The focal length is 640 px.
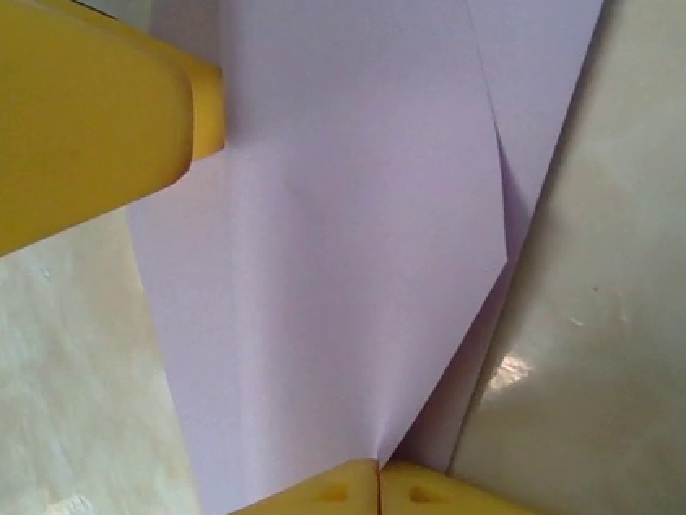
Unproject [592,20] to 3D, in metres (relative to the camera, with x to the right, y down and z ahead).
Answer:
(0.027, -0.025, 0.067)

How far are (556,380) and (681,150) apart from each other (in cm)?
3.0

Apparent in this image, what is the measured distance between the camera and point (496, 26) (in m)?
0.07

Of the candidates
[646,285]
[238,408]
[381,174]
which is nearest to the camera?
[646,285]

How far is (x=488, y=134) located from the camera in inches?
3.03

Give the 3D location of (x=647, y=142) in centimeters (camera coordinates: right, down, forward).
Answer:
(3.1, -1.2, 6.4)

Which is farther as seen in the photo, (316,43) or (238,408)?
(238,408)

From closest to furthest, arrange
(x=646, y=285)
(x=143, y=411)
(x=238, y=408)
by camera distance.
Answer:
(x=646, y=285) < (x=238, y=408) < (x=143, y=411)

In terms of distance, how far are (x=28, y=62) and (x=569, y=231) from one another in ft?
0.20

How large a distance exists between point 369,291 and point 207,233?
0.05m

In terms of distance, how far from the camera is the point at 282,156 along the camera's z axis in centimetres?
10.5

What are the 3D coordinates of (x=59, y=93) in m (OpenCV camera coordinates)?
(-0.030, -0.018, 0.070)

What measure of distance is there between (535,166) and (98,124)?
0.05m

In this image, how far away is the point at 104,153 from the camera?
7.6 centimetres

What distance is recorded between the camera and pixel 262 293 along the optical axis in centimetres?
11.0

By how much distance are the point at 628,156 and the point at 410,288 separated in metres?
0.03

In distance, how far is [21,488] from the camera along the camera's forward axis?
0.23 m

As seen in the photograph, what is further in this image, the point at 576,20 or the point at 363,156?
the point at 363,156

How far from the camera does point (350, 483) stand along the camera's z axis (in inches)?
3.25

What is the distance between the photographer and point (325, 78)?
9.5 centimetres

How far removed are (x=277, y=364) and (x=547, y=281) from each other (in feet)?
0.17

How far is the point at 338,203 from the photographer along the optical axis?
9.6 cm

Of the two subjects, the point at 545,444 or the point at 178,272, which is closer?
the point at 545,444
